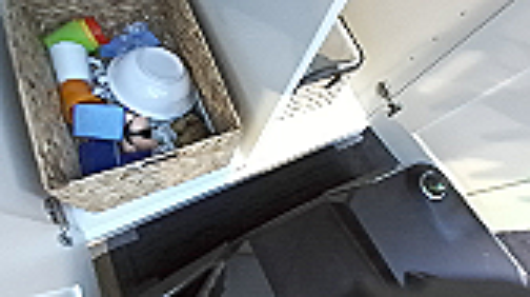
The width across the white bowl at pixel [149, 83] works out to 15.0 cm.
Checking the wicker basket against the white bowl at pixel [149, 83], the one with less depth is the wicker basket.
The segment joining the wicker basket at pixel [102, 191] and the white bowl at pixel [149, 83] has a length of 24.1 cm.
